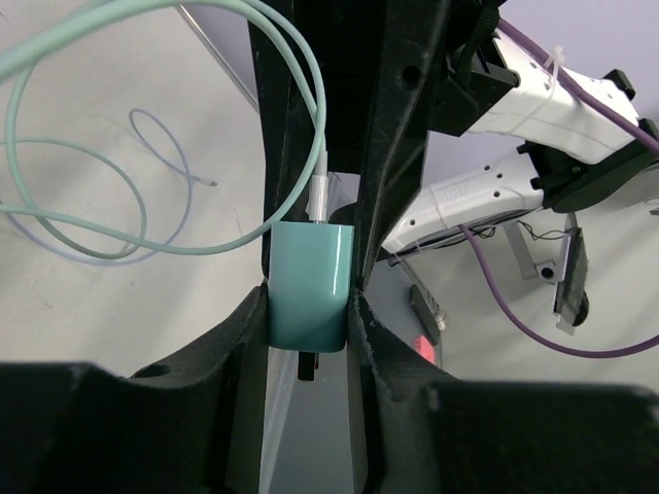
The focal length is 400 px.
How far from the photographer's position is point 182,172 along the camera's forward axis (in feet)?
1.582

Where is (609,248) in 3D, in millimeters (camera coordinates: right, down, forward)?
(662, -3, 939)

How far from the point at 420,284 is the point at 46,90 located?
0.863m

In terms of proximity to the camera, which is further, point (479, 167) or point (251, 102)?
point (479, 167)

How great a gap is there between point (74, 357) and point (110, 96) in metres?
0.279

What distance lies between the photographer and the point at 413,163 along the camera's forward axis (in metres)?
0.154

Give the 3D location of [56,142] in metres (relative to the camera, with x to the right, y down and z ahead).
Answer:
(-0.245, -0.097, 0.360)

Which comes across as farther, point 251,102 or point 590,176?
point 251,102

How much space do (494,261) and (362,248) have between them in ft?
3.120

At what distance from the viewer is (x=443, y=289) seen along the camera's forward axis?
3.606 ft

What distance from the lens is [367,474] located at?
0.233 feet

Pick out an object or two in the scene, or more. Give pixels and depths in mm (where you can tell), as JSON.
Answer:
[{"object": "teal plug", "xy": [308, 276], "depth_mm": 128}, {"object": "short white connector", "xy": [321, 196], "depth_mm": 140}, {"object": "dark prong", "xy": [306, 364], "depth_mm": 135}, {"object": "mint-green cable", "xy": [123, 236]}]

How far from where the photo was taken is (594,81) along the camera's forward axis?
0.358 meters

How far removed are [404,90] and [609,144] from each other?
0.330 meters

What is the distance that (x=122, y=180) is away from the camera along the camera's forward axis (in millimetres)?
407

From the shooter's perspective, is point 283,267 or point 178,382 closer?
point 178,382

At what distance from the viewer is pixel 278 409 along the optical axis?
0.473 metres

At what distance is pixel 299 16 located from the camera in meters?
0.143
